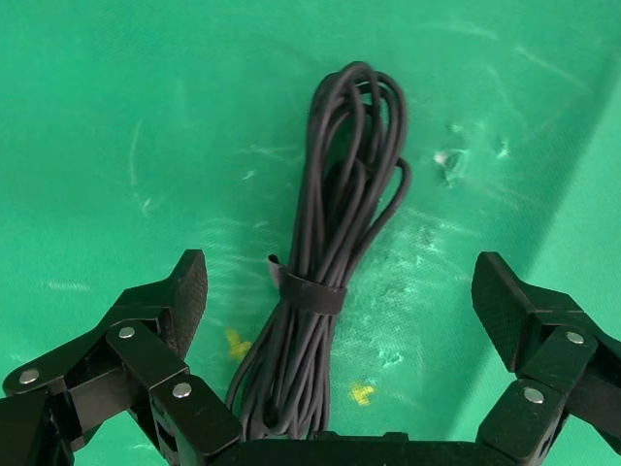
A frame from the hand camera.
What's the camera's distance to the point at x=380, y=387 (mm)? 199 mm
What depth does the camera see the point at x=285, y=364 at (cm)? 17.3 cm
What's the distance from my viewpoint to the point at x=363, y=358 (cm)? 19.6 cm
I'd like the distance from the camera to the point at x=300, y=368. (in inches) 6.8 in
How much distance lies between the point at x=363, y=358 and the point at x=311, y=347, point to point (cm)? 3.7 cm
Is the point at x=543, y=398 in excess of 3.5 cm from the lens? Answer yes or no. yes
